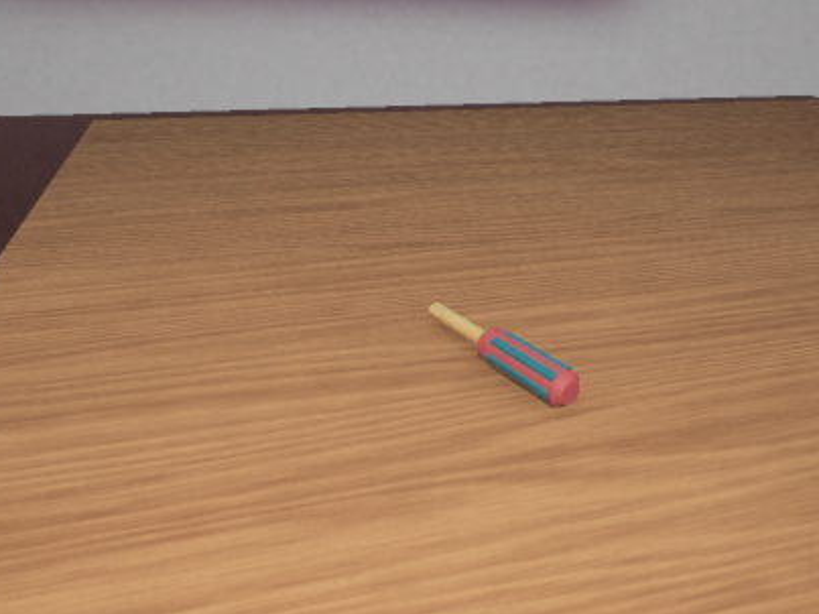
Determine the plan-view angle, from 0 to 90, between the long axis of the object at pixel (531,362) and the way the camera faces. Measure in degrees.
34
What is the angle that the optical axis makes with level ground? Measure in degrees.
25
